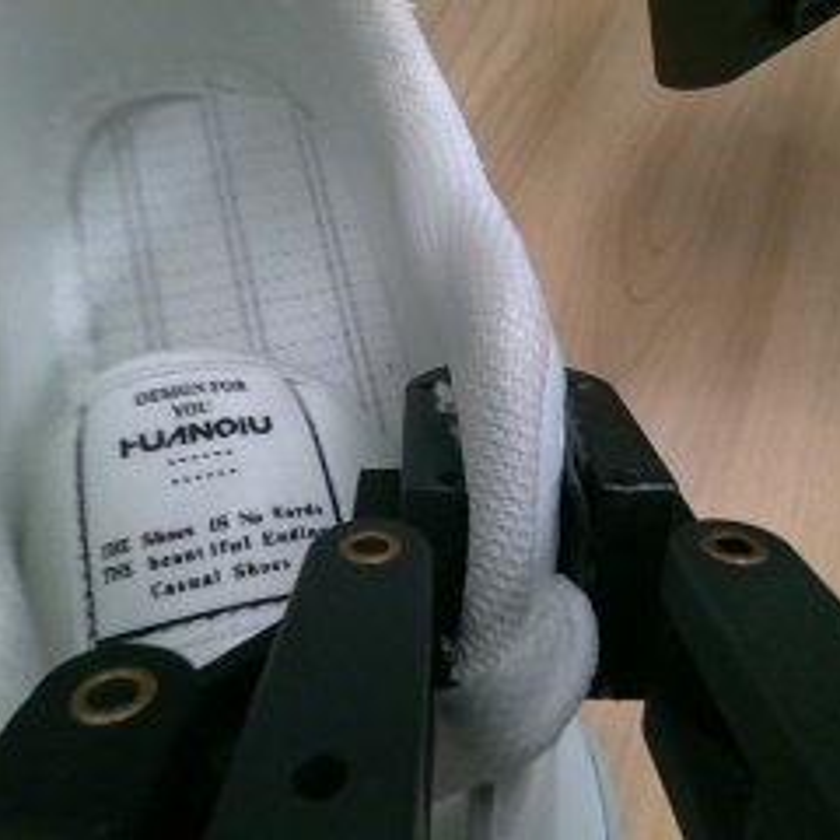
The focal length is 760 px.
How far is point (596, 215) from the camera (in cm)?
23.1
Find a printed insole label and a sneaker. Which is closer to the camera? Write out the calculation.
Printed insole label: pixel (208, 481), depth ~ 10.9 cm
Sneaker: pixel (176, 236), depth ~ 14.4 cm
Depths: 10.9 < 14.4
Answer: printed insole label
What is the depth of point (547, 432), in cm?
8.6
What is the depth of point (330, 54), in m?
0.13
